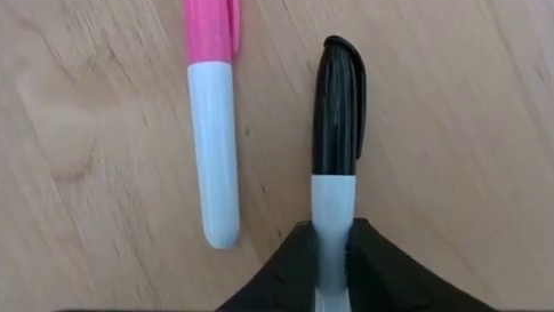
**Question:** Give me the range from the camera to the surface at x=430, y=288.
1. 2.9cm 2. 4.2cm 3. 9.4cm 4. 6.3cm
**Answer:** 4

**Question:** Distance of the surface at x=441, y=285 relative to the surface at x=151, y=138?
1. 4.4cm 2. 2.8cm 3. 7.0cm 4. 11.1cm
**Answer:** 3

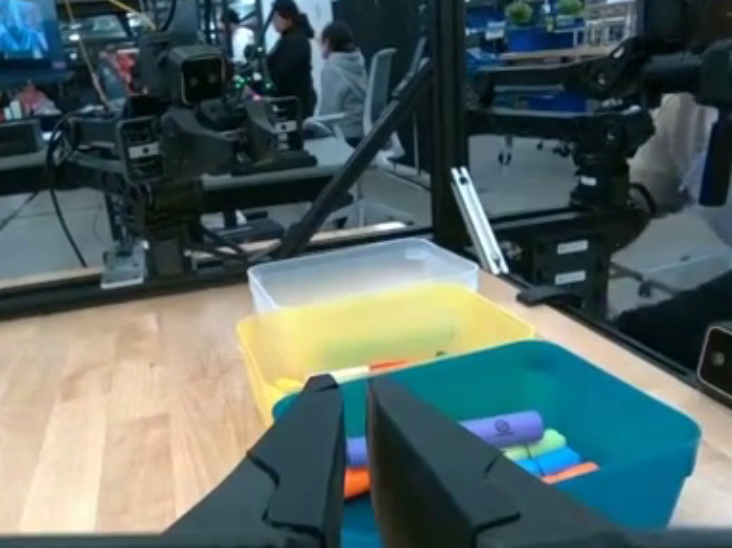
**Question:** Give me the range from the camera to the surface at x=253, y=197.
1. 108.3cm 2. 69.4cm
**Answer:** 1

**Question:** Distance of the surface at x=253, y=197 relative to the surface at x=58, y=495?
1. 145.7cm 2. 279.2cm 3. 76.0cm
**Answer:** 3

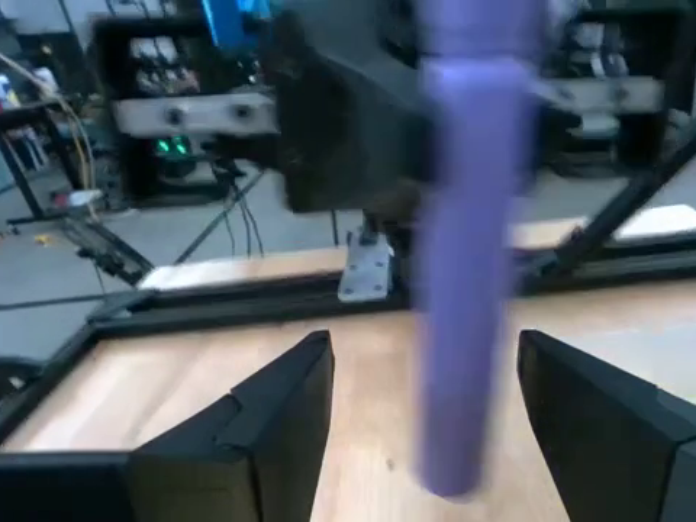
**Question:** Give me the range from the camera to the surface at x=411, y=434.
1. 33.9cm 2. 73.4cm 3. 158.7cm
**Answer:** 1

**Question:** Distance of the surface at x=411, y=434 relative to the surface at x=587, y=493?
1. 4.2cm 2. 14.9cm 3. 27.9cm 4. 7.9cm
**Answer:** 3

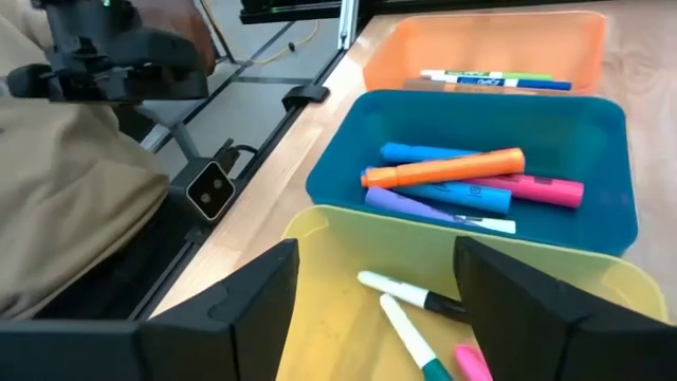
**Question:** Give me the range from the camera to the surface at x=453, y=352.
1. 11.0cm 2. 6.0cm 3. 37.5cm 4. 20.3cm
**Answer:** 4

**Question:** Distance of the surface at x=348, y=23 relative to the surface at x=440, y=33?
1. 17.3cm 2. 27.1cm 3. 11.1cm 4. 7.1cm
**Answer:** 1

